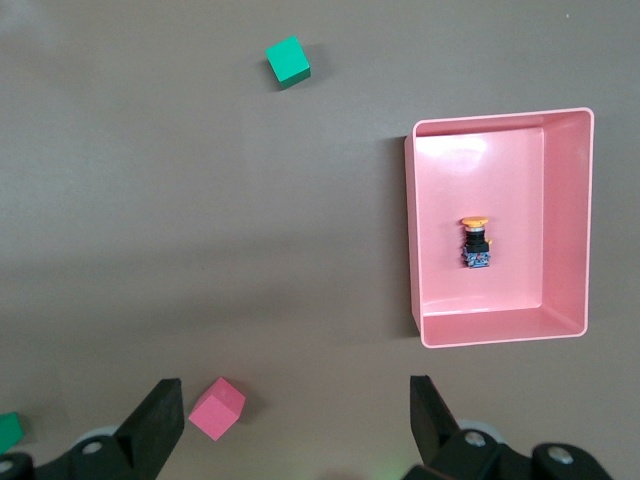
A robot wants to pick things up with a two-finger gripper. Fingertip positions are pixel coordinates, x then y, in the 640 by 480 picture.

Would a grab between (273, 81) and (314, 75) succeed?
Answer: Yes

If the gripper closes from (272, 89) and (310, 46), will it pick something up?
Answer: Yes

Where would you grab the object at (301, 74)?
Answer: [[268, 75], [310, 54]]

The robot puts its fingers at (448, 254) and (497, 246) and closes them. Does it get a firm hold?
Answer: Yes

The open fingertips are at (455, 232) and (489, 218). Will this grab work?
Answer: Yes

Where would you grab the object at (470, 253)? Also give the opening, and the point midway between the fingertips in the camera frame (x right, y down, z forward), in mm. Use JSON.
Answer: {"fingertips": [[455, 243], [493, 239]], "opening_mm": 61, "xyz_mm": [246, 0, 626]}

